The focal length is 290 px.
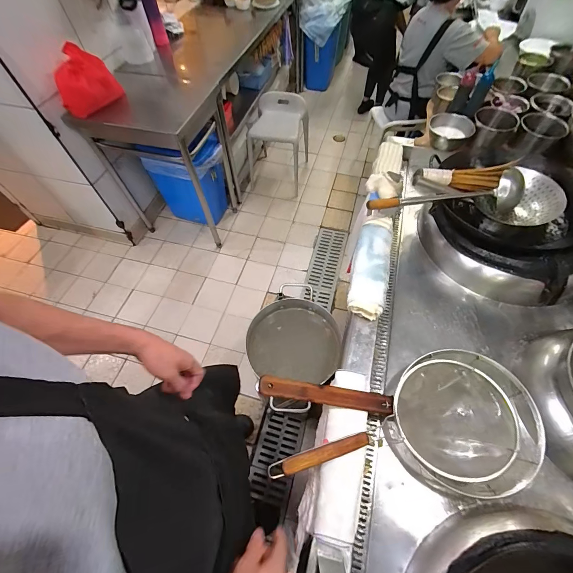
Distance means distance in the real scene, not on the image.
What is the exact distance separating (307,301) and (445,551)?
2.236 feet

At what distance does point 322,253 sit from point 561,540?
155.0 centimetres

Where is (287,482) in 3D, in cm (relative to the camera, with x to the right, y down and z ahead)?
(0.5, 86.7, 128.1)

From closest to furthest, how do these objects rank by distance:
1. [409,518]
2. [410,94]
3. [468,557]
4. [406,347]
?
[468,557] → [409,518] → [406,347] → [410,94]

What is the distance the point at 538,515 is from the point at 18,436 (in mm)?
832

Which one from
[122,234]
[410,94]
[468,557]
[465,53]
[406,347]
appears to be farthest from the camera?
[122,234]

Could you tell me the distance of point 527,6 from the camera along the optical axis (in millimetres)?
1367

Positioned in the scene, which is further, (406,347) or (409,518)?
(406,347)

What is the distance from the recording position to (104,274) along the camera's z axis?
6.045ft

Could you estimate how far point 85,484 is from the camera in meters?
0.209

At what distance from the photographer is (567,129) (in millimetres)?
1022

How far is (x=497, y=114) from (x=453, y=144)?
166mm

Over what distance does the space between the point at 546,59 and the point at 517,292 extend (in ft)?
3.640

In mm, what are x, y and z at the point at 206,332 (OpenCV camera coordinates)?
(-445, 259, 1619)

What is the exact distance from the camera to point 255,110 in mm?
1972

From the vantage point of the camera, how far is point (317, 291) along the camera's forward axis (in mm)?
1747

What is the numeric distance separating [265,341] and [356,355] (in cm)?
35.8

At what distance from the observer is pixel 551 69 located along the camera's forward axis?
121.2 centimetres

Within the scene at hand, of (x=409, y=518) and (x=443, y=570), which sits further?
(x=409, y=518)

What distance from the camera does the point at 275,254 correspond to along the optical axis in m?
1.904

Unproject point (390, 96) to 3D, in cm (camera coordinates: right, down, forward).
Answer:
(62.9, -115.3, 176.4)

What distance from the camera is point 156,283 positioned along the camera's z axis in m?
1.810

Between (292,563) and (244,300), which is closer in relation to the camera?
(292,563)
